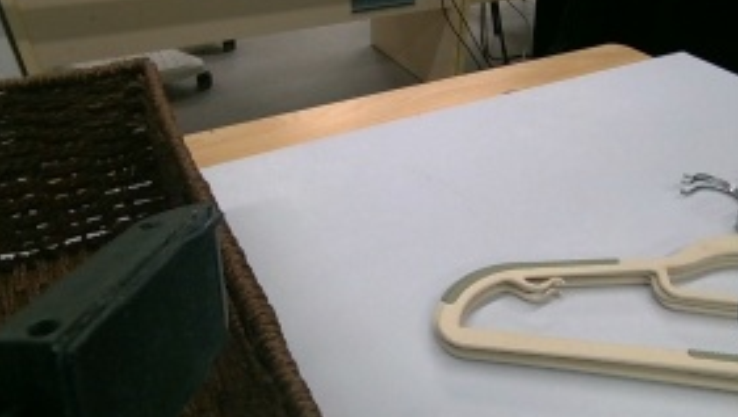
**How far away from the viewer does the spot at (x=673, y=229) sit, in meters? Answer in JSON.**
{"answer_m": 0.401}

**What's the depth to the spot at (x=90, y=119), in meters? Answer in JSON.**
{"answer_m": 0.349}

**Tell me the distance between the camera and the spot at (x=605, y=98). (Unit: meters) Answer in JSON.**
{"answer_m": 0.575}

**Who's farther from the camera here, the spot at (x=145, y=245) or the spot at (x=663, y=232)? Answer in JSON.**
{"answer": "spot at (x=663, y=232)"}

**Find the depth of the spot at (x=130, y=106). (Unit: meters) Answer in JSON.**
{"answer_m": 0.353}

